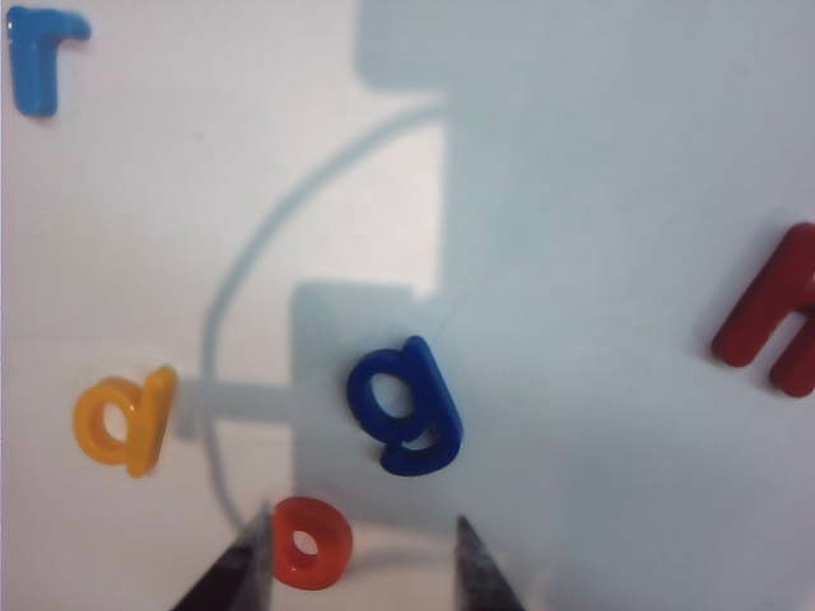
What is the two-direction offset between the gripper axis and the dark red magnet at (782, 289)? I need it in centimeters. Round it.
right: 8 centimeters and up: 2 centimeters
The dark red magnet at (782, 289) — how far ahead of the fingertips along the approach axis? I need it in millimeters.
42 millimeters
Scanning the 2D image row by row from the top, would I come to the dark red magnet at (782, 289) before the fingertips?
yes
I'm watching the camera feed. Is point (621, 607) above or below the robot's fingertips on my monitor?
below
